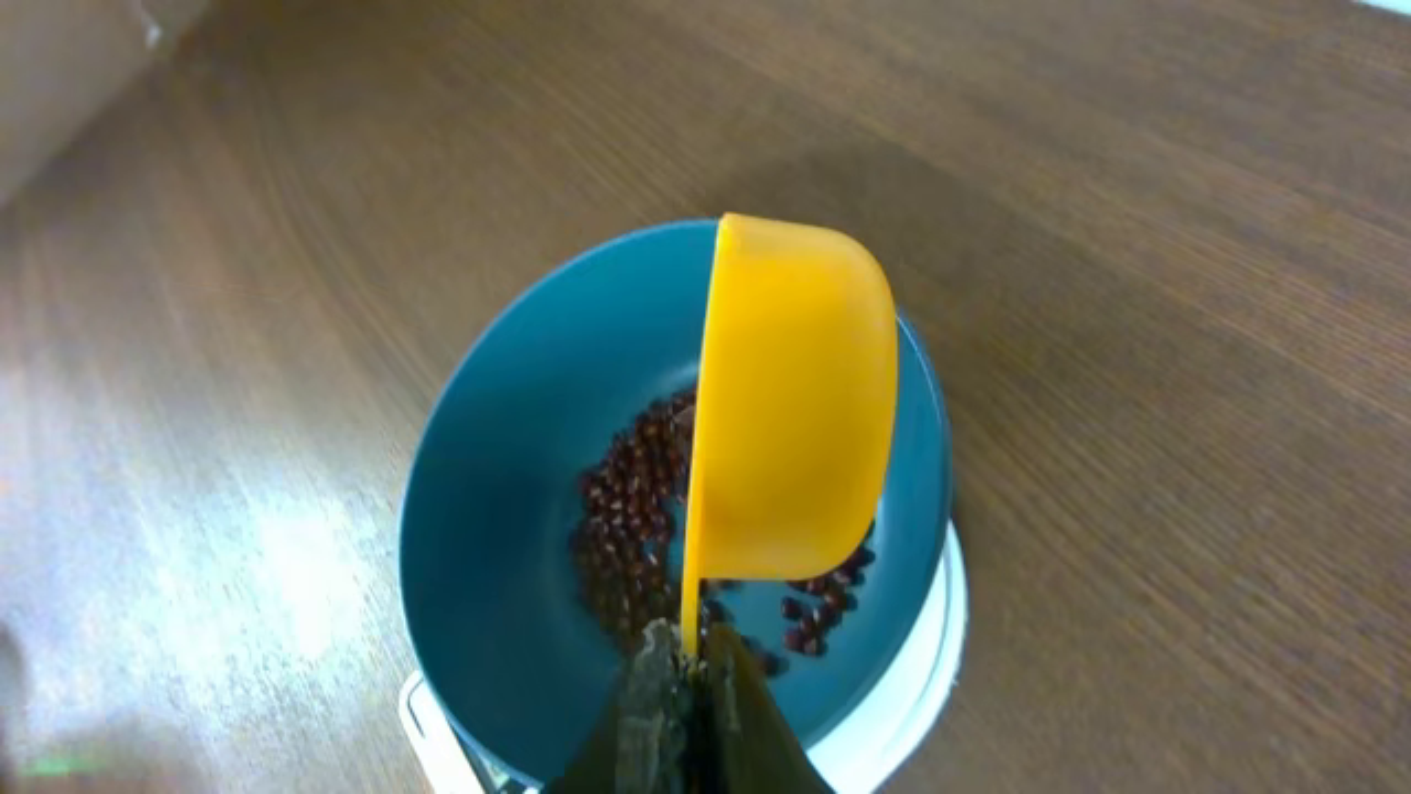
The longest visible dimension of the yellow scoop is 55 mm.
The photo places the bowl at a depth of 268 mm.
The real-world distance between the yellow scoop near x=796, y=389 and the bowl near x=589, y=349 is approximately 176 mm.
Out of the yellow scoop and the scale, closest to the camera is the yellow scoop.
